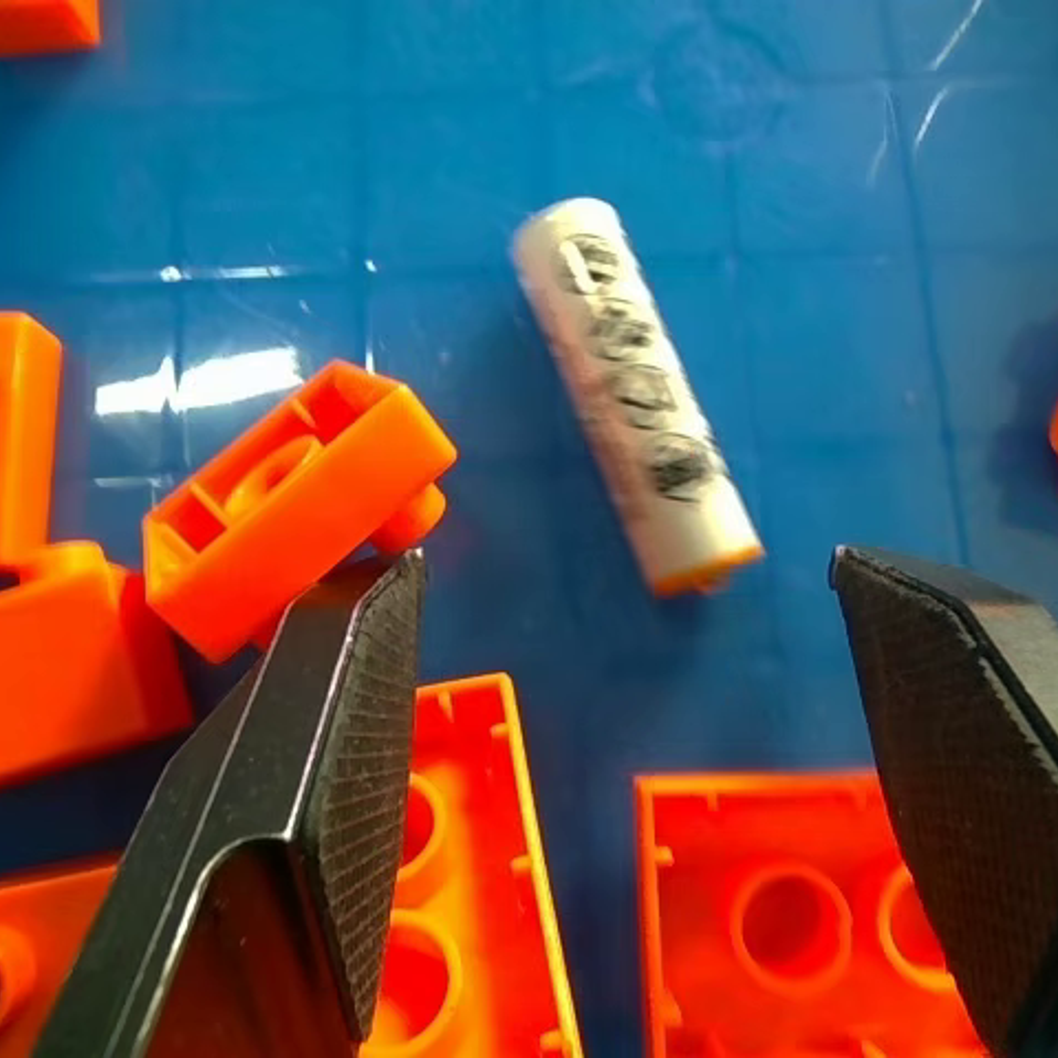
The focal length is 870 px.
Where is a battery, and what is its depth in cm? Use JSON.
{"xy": [635, 395], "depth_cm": 11.2}
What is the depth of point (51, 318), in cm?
13.0
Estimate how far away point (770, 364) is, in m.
0.13
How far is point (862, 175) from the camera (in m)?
0.14
